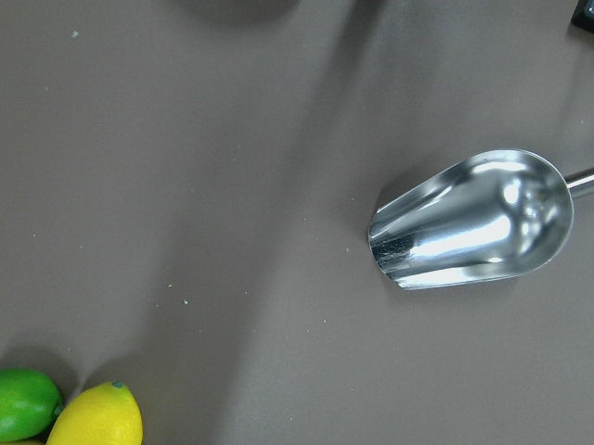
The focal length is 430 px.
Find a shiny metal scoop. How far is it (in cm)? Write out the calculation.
Position in the image: (492, 218)
Edge pixels: (473, 155), (492, 279)
Span in pixels = √((492 − 473)² + (279 − 155)²) = 125 px
True span ≈ 10.0 cm
Distance = focal length × true span ÷ span in pixels = 430 × 10.0 ÷ 125 = 34.4 cm
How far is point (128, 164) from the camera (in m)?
0.363
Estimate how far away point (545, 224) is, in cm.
32.8
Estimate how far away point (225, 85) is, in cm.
36.2
